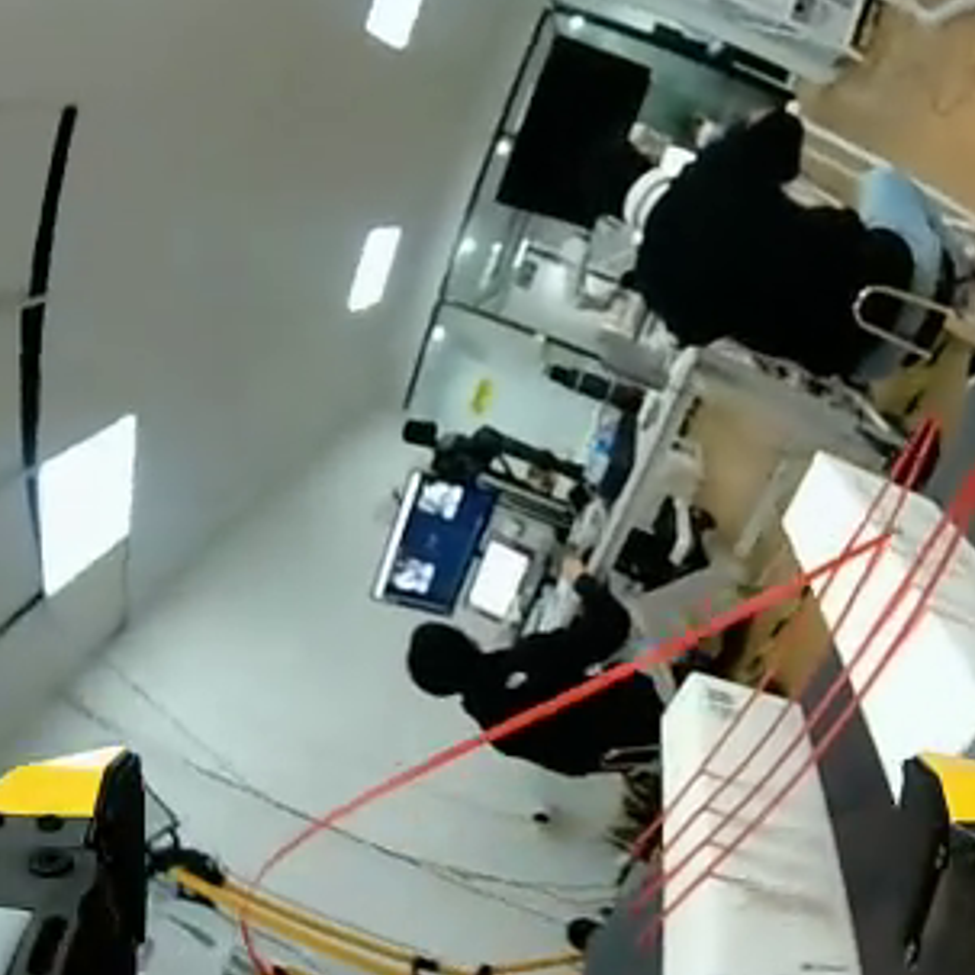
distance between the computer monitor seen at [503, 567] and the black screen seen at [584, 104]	1780 mm
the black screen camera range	1918 mm
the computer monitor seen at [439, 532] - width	337 mm
